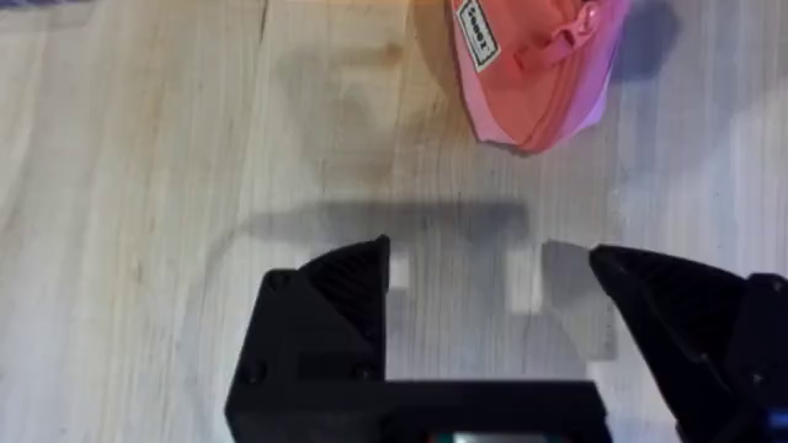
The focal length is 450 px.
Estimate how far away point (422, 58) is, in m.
0.28
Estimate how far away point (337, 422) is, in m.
0.11
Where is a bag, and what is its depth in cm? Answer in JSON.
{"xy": [534, 68], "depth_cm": 21.5}
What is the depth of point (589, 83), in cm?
21.9
